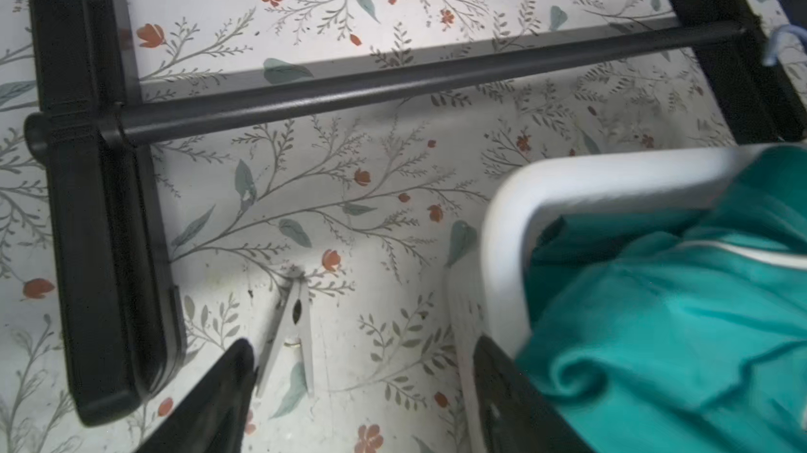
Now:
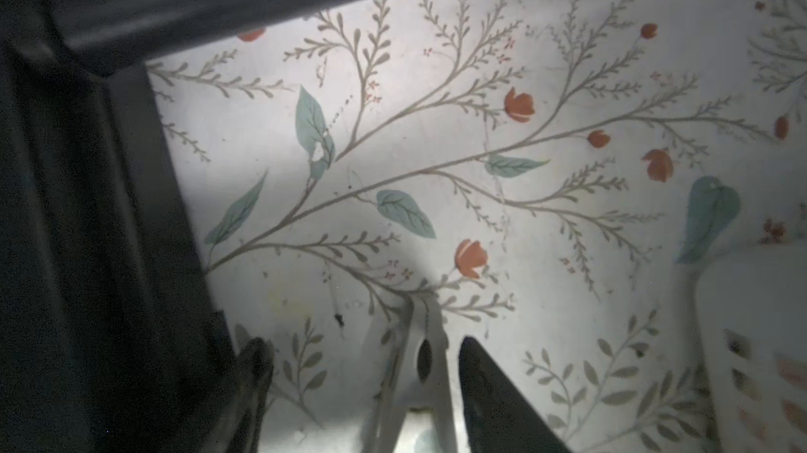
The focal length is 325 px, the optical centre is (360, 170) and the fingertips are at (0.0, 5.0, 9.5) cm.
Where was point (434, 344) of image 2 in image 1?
[303, 303]
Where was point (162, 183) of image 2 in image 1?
[154, 208]
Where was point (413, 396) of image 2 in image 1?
[288, 334]
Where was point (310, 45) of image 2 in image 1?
[247, 136]
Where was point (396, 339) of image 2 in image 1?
[282, 305]
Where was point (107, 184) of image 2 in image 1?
[131, 207]
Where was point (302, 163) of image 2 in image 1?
[237, 201]
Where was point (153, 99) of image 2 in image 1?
[151, 159]
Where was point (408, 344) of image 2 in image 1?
[288, 305]
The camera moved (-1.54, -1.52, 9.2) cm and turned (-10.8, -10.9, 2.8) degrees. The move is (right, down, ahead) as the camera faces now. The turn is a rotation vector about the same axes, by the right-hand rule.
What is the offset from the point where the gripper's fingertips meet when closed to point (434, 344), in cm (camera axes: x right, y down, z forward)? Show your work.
Match in image 1: (303, 303)
Lens distortion: small
With the camera's turn undone = (303, 303) rotated by (10.8, 10.9, -2.8) degrees = (372, 235)
Disparity in y = 235 − 344 = -109 px
Pixels from centre = 235 − 170 = 65 px
Depth = (focal length × move down − pixels from centre × move ahead) / disparity = (325 × (-1.52) − 65 × 9.2) / (-109) = (-494 − 598) / (-109) = -1092 / (-109) = 10.0 cm
Right of the camera ≈ 2.3 cm
Down from the camera ≈ 5.0 cm
Offset = (right, down, depth) − fingertips = (2.3, 5.0, 10.0) − (0.0, 5.0, 9.5) = (2.3, 0.0, 0.5) cm
Between the fingers? maybe
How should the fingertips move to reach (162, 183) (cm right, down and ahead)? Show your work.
Match in image 1: (154, 208)
Lens distortion: small
With the camera's turn undone = (154, 208) rotated by (10.8, 10.9, -2.8) degrees = (234, 153)
Disparity in x = 234 − 162 = 72 px
Pixels from centre = 234 − 360 = -126 px
Depth = (focal length × move right − pixels from centre × move ahead) / disparity = (325 × (-1.54) − (-126) × 9.2) / 72 = (-500.5 − (-1159.2)) / 72 = 658.7 / 72 = 9.1 cm
Right of the camera = (x − centre x) × depth / focal length = (162 − 360) × 9.1 / 325 = -5.5 cm
Down from the camera = (y − centre y) × depth / focal length = (183 − 170) × 9.1 / 325 = 0.4 cm
Offset = (right, down, depth) − fingertips = (-5.5, 0.4, 9.1) − (0.0, 5.0, 9.5) = (-5.5, -4.6, -0.4) cm
Between the fingers? no
